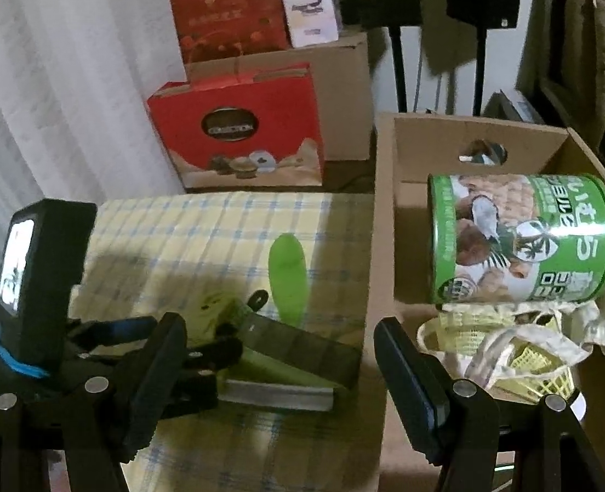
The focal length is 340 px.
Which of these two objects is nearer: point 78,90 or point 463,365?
point 463,365

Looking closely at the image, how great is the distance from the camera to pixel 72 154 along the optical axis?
39.4 centimetres

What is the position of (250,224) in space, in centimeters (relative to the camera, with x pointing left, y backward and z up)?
(5.6, -36.5, 2.4)

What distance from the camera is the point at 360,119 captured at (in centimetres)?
64.4

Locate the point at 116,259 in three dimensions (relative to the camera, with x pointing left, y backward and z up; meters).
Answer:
(0.218, -0.357, -0.018)

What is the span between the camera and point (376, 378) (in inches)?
5.69

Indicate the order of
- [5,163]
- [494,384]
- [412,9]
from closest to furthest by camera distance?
[494,384]
[5,163]
[412,9]

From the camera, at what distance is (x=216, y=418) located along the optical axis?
22.3cm

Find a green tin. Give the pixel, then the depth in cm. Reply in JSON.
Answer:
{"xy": [525, 239], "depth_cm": 18.2}

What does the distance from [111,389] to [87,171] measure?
1.589 feet

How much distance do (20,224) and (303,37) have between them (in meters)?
0.614

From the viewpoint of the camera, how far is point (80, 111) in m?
0.403

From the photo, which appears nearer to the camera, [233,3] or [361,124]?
[233,3]

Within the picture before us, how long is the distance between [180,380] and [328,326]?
5.89 inches

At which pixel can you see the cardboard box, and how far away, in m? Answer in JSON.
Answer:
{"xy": [377, 250], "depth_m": 0.197}

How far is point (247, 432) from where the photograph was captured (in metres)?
0.214

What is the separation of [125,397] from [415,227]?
0.307m

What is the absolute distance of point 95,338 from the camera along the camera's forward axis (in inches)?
7.91

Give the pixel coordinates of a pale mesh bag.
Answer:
(508, 349)

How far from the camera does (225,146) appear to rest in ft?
2.090
